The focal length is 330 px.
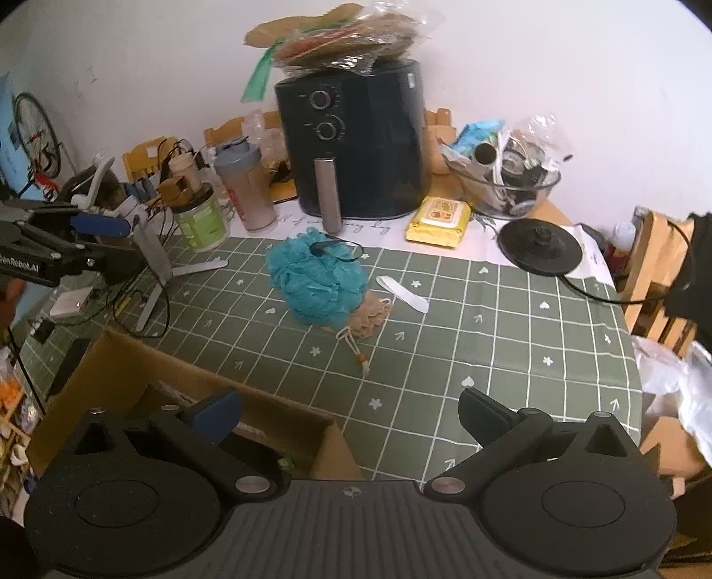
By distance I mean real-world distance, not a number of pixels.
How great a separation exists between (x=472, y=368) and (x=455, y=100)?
2.150 ft

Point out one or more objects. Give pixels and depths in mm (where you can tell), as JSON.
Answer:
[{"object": "green checked tablecloth", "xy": [490, 339], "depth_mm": 393}, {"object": "open cardboard box", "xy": [200, 379], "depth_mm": 221}, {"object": "beige knitted pouch", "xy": [372, 319], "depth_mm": 439}, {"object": "black air fryer", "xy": [356, 143], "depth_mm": 491}, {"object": "teal mesh bath loofah", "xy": [318, 285]}]

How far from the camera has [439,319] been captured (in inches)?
16.82

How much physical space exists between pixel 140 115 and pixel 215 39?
56.5 centimetres

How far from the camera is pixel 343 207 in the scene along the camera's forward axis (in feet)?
1.93

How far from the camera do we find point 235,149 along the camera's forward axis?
0.51 m

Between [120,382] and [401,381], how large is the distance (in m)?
0.31

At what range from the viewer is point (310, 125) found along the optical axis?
0.49 m

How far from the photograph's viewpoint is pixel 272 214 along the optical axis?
24.94 inches

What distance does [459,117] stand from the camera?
0.69 m

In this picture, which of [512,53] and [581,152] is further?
[581,152]

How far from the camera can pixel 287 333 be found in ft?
1.48

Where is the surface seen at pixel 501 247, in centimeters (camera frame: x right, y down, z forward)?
(24.8, -10.3, 50.4)

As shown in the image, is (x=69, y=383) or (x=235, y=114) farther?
(x=235, y=114)

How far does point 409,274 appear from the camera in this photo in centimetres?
49.7

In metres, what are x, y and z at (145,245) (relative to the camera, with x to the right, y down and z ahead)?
(-0.358, -0.113, 0.497)

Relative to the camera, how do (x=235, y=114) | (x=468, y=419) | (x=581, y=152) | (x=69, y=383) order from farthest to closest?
(x=235, y=114)
(x=581, y=152)
(x=69, y=383)
(x=468, y=419)

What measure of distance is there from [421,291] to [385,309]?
0.203 ft
